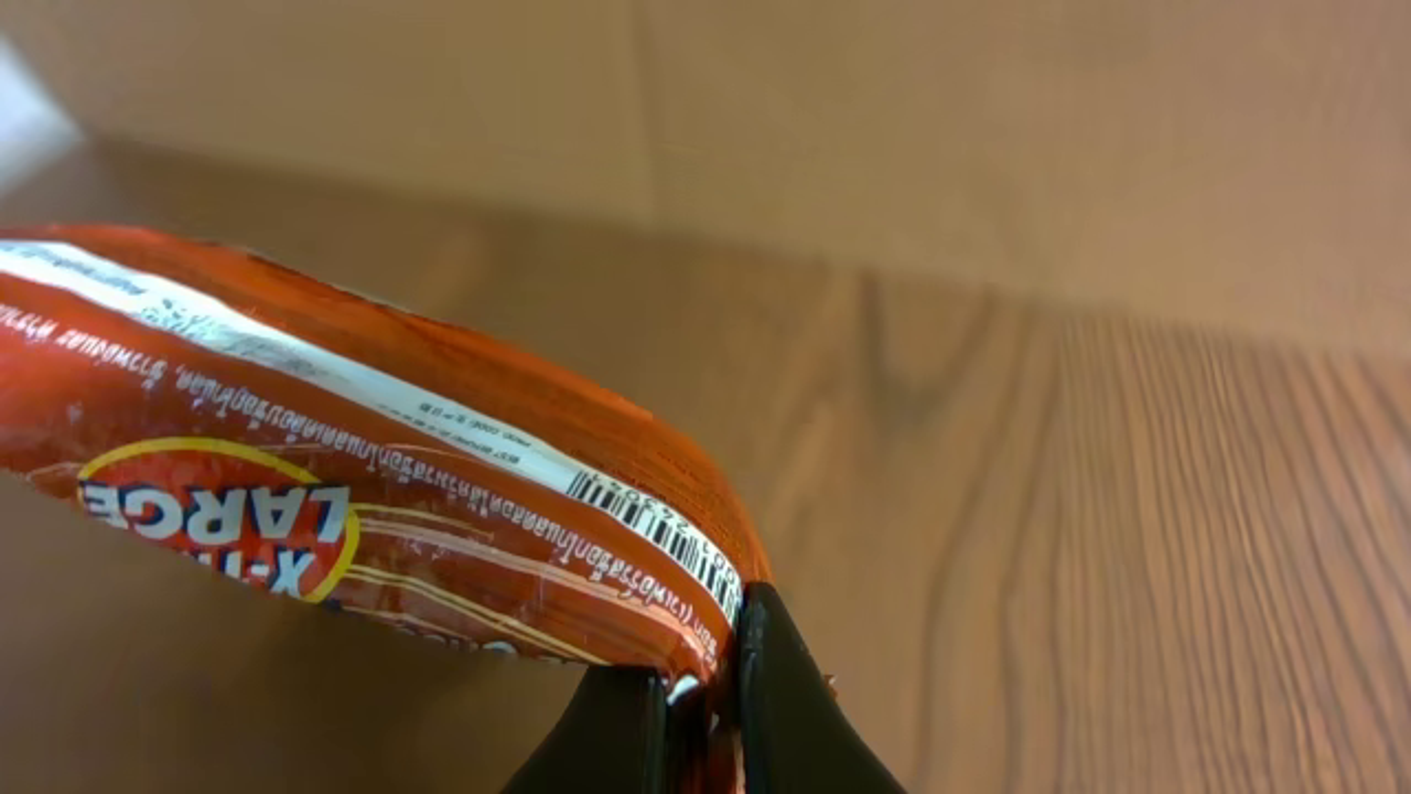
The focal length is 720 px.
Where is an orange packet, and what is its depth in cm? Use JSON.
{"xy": [311, 437], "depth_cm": 6.6}
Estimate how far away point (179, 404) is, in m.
0.06
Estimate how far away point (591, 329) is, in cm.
35.0
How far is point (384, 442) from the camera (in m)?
0.07
